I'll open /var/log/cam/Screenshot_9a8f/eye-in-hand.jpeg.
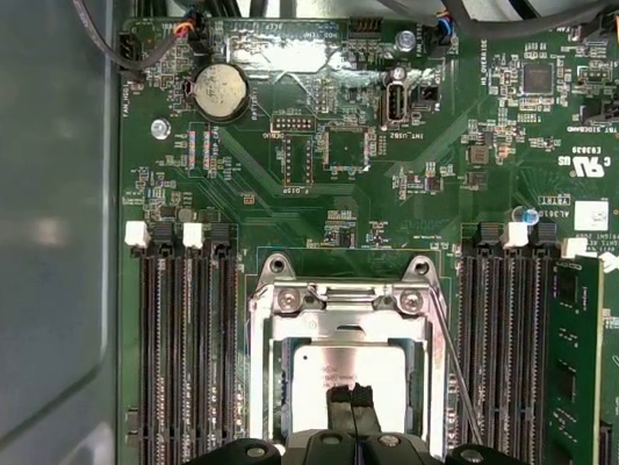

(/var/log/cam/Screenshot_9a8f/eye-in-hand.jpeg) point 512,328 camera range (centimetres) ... 18
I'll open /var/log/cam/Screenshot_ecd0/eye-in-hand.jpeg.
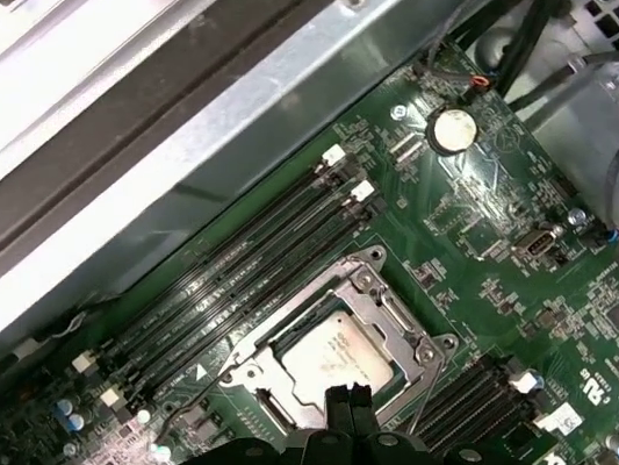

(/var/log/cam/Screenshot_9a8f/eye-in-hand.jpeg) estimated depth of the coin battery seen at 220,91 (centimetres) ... 17
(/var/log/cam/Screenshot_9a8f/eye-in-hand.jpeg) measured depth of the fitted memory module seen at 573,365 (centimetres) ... 16
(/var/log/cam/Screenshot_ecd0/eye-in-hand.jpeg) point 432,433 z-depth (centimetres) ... 22
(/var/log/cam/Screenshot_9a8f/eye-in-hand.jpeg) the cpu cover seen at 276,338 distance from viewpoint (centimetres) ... 17
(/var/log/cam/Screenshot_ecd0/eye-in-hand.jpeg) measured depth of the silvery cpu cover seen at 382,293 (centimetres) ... 22
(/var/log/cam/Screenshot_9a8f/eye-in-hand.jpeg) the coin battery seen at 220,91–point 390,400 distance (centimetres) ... 13
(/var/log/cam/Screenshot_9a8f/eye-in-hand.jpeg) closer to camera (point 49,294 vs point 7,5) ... point 7,5
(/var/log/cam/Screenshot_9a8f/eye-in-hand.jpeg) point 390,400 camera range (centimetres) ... 17
